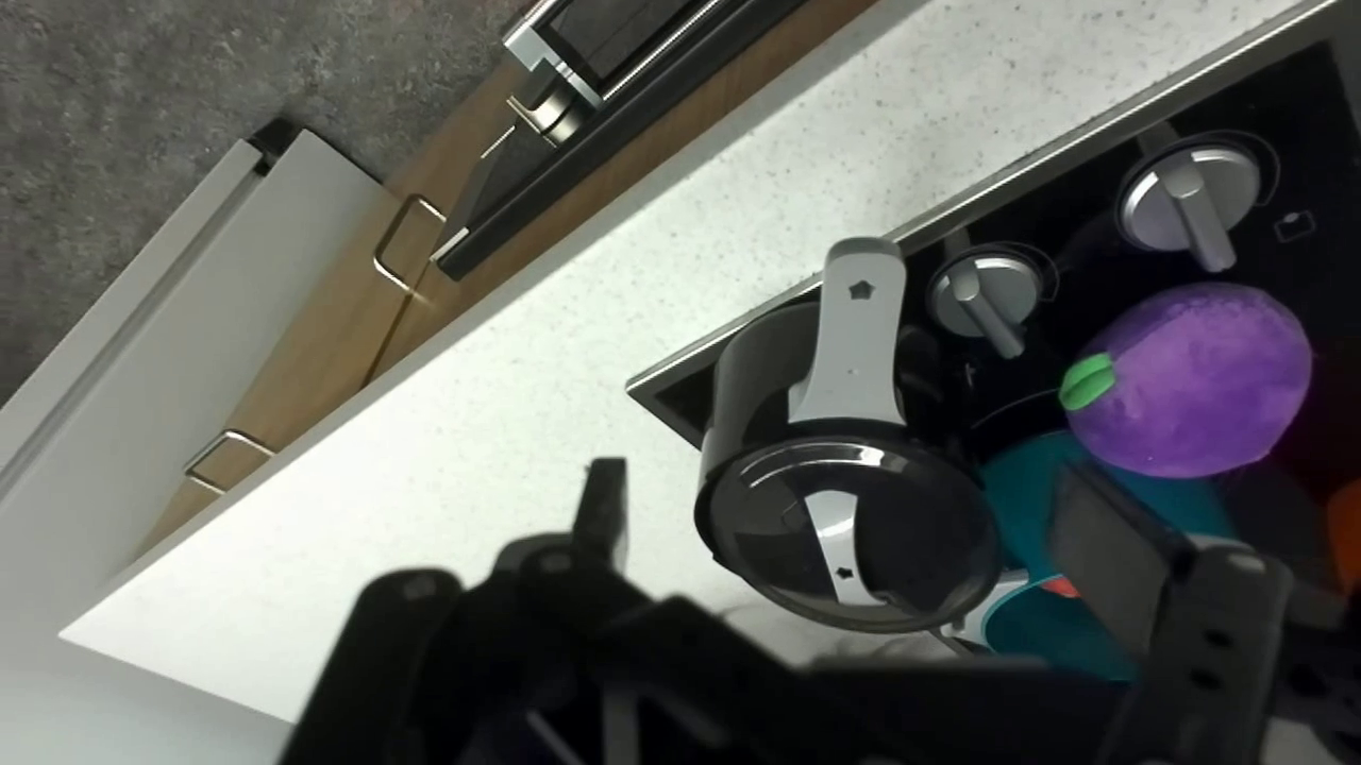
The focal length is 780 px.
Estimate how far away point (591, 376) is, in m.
0.39
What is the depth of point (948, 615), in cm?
30.9
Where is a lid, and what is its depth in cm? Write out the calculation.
Pixel: (847, 519)
Endpoints: (708, 534), (995, 534)
Size in the image = 995 - 708 = 287 px
Actual size ≈ 10.6 cm
Depth = focal length · actual size / size in the image = 780 · 10.6 / 287 = 28.8 cm
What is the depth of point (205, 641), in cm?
72.1
